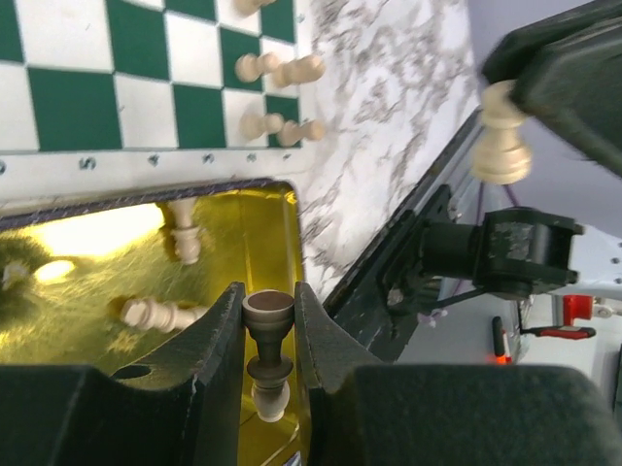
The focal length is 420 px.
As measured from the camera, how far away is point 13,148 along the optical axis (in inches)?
6.73

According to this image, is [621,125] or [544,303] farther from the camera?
[544,303]

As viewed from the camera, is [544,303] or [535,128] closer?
[535,128]

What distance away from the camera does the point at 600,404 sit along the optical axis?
0.110 ft

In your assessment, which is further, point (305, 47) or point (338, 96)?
point (338, 96)

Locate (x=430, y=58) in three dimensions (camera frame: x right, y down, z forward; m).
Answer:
(0.139, -0.204, 0.500)

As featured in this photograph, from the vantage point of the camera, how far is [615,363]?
2316 millimetres

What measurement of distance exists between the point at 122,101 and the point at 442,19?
17.53 inches

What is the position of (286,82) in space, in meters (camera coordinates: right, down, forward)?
(-0.017, -0.104, 0.291)

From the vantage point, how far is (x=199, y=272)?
0.820 feet

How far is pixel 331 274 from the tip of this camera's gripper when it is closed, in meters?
0.225

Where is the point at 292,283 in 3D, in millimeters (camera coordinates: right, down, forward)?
(-12, 31, 256)

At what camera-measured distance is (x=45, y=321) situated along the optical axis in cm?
18.3

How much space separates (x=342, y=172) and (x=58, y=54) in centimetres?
23.7

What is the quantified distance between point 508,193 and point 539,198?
49 mm

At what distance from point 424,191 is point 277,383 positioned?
41.6 centimetres

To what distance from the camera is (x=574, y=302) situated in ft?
4.326

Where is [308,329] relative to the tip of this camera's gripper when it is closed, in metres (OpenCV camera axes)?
(0.014, 0.002, -0.051)

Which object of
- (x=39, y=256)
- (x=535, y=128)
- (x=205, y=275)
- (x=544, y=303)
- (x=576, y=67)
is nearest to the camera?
(x=576, y=67)

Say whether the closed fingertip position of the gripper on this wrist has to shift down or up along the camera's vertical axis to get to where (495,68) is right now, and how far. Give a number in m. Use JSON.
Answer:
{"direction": "up", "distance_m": 0.065}

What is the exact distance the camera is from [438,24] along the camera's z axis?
0.513m

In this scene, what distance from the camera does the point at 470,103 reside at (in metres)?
0.619

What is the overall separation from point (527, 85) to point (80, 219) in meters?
0.187

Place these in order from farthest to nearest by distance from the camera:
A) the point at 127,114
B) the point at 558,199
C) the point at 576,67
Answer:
the point at 558,199
the point at 127,114
the point at 576,67

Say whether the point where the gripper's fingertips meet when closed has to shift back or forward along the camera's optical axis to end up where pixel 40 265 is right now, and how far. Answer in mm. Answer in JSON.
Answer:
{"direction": "forward", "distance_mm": 32}

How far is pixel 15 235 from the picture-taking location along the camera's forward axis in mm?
172
